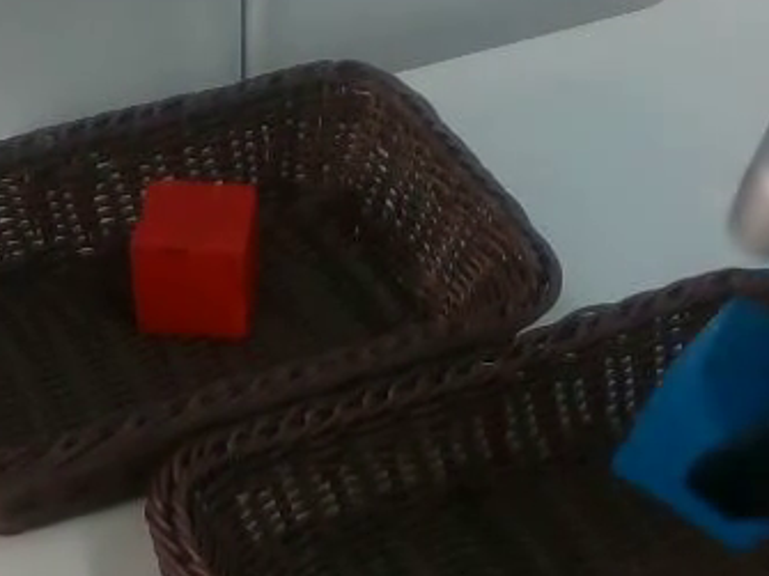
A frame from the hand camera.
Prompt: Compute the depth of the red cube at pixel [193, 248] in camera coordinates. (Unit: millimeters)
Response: Approximately 579 mm

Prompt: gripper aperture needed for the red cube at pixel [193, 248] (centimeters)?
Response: Approximately 5.2 cm

